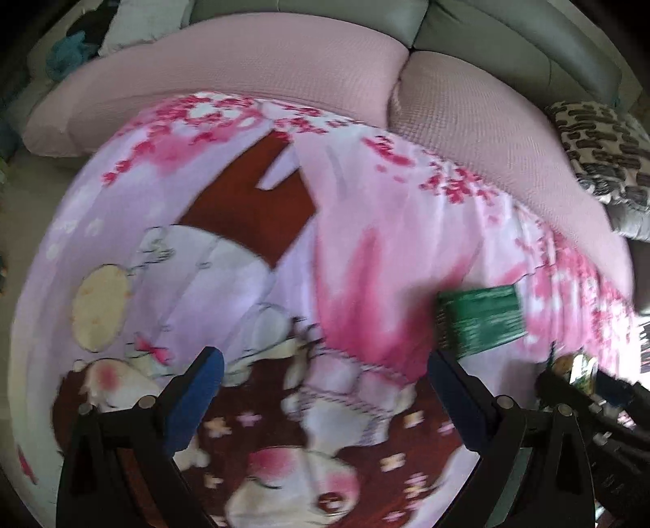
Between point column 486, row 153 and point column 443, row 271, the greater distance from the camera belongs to point column 486, row 153.
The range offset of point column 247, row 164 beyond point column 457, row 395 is 9 cm.
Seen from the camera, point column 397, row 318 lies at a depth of 15 cm.
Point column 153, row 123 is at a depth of 18 cm.
